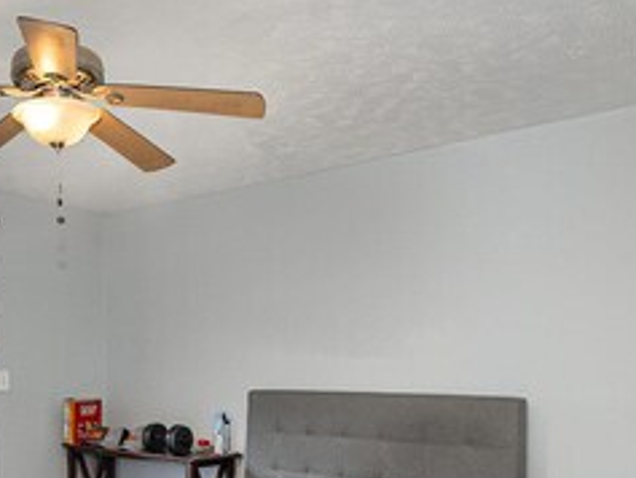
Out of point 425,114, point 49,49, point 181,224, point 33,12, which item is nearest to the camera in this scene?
point 49,49

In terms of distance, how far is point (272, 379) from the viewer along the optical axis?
15.2 feet

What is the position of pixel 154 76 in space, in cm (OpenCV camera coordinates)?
(-67, -63, 303)

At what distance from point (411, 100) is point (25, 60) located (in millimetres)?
1900

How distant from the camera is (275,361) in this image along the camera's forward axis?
4651 mm

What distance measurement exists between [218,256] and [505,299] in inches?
75.2

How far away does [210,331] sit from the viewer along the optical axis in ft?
16.3

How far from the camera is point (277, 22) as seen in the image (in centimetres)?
271

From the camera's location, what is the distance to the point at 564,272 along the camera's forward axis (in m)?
3.81

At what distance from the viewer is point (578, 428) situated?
12.0ft

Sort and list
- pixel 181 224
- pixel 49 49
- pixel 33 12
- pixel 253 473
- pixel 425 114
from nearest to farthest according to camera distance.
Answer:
pixel 49 49 < pixel 33 12 < pixel 425 114 < pixel 253 473 < pixel 181 224

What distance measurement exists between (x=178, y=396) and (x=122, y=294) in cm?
94

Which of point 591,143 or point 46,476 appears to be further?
point 46,476

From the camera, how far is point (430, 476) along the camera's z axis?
385 centimetres

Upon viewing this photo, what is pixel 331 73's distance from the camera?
3194 millimetres

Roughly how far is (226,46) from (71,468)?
11.7 feet

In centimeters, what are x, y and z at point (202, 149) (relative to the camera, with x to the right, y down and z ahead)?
(-65, -47, 410)

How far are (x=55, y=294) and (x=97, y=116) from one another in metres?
3.29

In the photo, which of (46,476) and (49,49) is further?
(46,476)

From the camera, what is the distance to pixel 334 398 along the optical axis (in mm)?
4267

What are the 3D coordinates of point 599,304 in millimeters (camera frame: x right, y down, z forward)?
(1233, 330, 3703)

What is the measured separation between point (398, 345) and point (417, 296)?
28 cm

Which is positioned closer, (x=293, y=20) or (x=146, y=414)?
(x=293, y=20)
